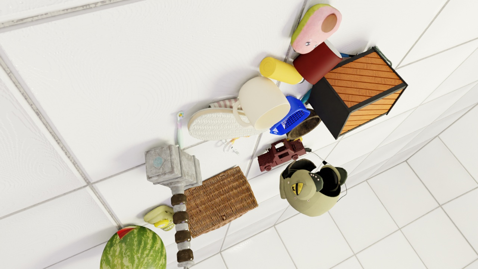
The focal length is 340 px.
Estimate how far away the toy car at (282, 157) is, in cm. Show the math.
Opposite edges: (258, 162), (302, 143)
Physical span ≈ 16.6 cm
Span in the image = √((302 - 258)² + (162 - 143)²) = 48 px
Depth = focal length × physical span / span in the image = 340 × 16.6 / 48 = 117.6 cm
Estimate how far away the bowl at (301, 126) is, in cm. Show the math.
Opposite edges: (313, 109), (288, 140)
Physical span ≈ 12.2 cm
Span in the image = √((313 - 288)² + (140 - 109)²) = 40 px
Depth = focal length × physical span / span in the image = 340 × 12.2 / 40 = 103.7 cm
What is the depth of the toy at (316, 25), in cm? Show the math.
Opposite edges: (292, 47), (337, 9)
Physical span ≈ 11.8 cm
Span in the image = √((337 - 292)² + (47 - 9)²) = 59 px
Depth = focal length × physical span / span in the image = 340 × 11.8 / 59 = 68.0 cm
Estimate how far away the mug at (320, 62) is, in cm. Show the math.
Opposite edges: (300, 75), (333, 46)
Physical span ≈ 10.0 cm
Span in the image = √((333 - 300)² + (75 - 46)²) = 44 px
Depth = focal length × physical span / span in the image = 340 × 10.0 / 44 = 77.3 cm
